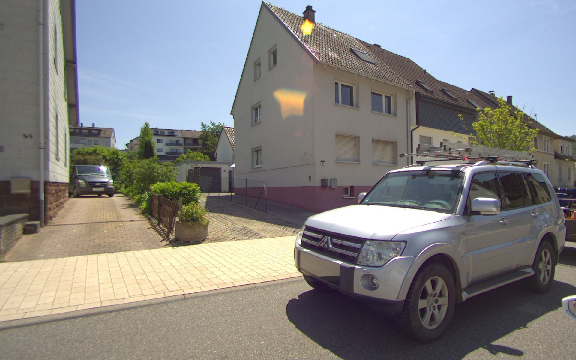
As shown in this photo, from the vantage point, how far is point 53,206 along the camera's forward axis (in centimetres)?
1030

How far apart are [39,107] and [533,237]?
1132cm

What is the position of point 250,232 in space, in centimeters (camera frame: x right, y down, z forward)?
(-118, 144, 871)

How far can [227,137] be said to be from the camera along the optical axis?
29544 mm

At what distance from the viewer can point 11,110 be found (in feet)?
25.7

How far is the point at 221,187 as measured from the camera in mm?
26688

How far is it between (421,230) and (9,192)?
9.95 meters

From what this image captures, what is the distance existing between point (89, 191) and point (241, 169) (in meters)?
9.08

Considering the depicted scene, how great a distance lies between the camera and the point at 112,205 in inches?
499

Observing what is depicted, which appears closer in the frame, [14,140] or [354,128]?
[14,140]

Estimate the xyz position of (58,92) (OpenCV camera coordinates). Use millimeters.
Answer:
(-9741, -3647, 12445)

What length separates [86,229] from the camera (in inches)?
307

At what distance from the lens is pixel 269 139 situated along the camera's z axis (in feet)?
56.7

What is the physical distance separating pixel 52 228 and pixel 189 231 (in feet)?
12.2

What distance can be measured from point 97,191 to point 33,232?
11.9 m

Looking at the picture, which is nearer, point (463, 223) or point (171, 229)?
point (463, 223)

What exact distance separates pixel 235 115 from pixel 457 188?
18157 mm

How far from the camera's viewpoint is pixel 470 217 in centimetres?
349

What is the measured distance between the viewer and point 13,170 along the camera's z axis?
7.85m

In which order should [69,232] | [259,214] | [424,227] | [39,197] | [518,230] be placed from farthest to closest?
[259,214], [39,197], [69,232], [518,230], [424,227]

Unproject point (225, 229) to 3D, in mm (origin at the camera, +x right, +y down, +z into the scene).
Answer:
(-1955, 1359, 8898)

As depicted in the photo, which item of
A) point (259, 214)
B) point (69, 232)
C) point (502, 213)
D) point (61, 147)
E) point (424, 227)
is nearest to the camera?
point (424, 227)

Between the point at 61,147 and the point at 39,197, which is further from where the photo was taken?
the point at 61,147
